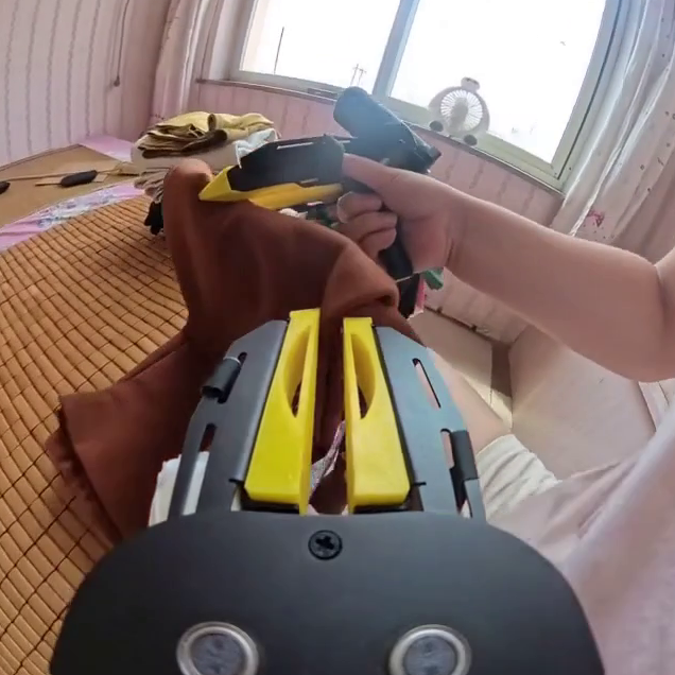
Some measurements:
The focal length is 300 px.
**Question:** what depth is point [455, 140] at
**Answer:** The depth is 1.242 meters.

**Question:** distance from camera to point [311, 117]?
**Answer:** I'd estimate 1.310 meters.

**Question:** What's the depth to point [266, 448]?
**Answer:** Maybe 0.071 meters.

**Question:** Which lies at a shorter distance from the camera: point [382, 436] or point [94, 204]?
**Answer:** Point [382, 436].

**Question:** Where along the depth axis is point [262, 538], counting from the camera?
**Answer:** 0.049 meters.

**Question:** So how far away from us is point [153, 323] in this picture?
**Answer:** Maybe 0.520 meters.

